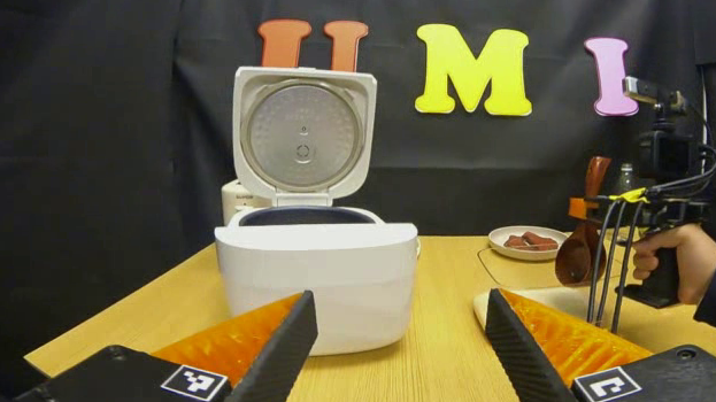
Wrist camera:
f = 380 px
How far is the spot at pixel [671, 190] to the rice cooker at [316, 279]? Roughly 15 in.
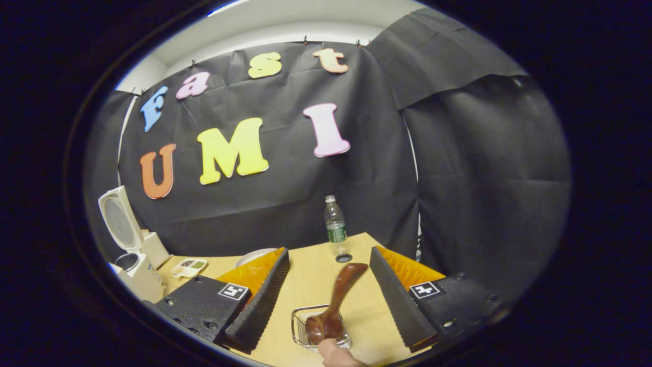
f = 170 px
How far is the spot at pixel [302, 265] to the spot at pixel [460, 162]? Roughly 30 in.
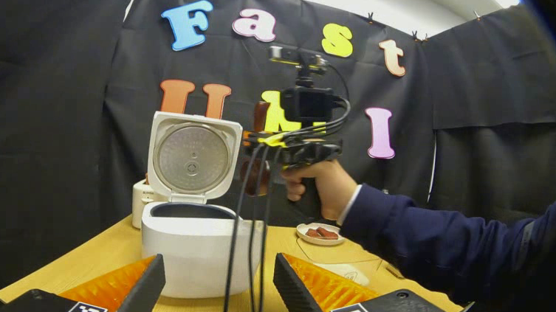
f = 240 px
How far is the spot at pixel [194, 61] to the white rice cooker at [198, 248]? Roughly 37 in.
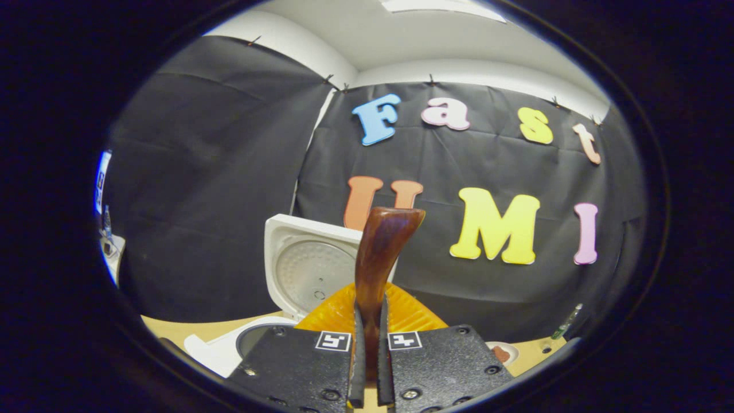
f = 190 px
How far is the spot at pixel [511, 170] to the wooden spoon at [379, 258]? Roughly 31 in.
